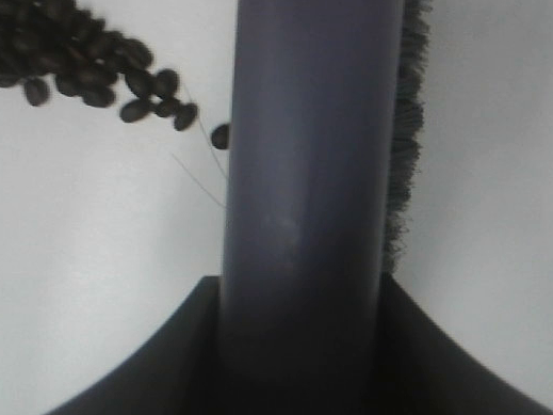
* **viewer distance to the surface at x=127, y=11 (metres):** 0.17
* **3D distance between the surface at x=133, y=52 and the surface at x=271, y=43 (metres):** 0.10
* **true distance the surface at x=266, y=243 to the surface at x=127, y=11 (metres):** 0.11
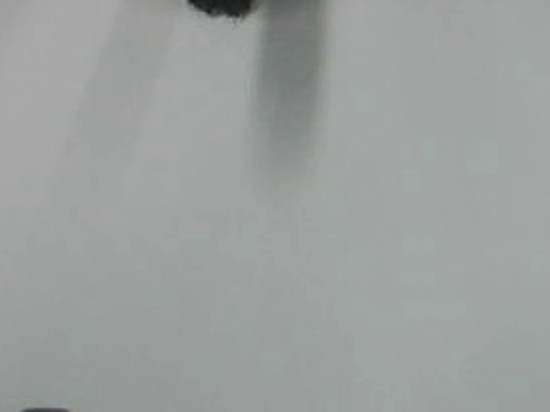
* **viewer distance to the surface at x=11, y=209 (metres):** 0.45
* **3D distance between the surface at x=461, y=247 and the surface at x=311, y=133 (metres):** 0.09
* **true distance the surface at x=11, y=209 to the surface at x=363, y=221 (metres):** 0.16
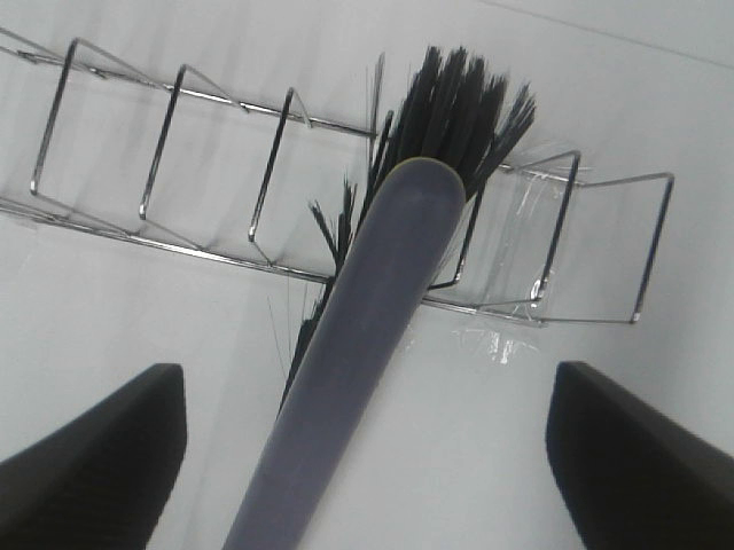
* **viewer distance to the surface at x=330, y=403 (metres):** 0.19
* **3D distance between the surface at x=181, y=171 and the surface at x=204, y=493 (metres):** 0.17
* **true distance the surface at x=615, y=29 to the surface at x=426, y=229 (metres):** 0.23
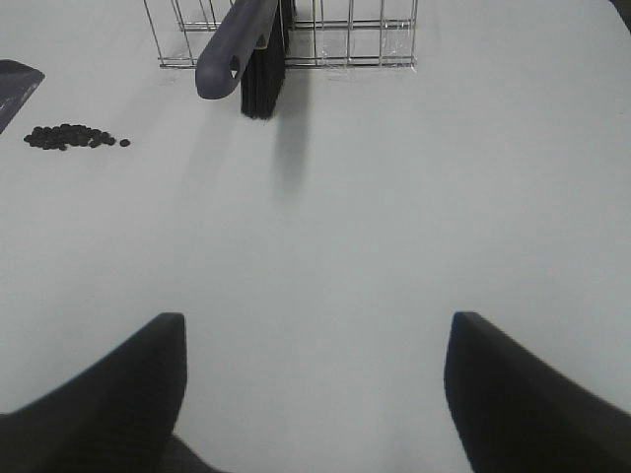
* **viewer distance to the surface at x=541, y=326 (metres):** 0.36
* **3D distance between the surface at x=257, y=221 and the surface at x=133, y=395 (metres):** 0.35
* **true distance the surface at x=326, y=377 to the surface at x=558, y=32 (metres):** 0.50
